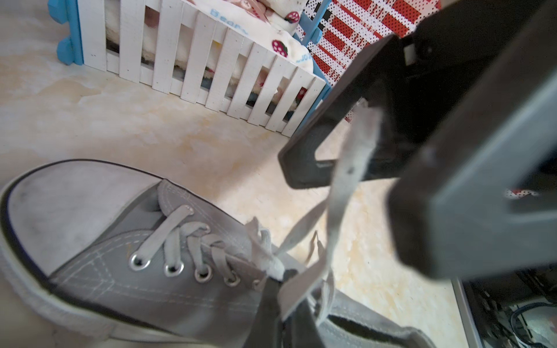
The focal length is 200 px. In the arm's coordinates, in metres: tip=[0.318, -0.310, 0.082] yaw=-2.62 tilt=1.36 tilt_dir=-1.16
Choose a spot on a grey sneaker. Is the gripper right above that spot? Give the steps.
Grey sneaker: pixel (157, 271)
Where the gripper would land: (257, 302)
Gap right in the image ≈ -0.056 m
Gap up in the image ≈ 0.005 m
Image right, in the arm's axes = (cos(yaw), sin(yaw)) = (cos(-2.62), sin(-2.62)) = (-0.867, -0.498)
Image up, in the arm's axes = (-sin(yaw), cos(yaw)) = (0.498, -0.867)
Move = gap right · image right + gap up · image up = -0.056 · (-0.867, -0.498) + 0.005 · (0.498, -0.867) = (0.051, 0.024) m
Goal = tip + move = (0.318, -0.310) + (0.051, 0.024) = (0.369, -0.286) m
Length of the move = √(0.051² + 0.024²) = 0.056 m
Lined up (within 0.02 m)? 0.056 ≥ 0.02, so no
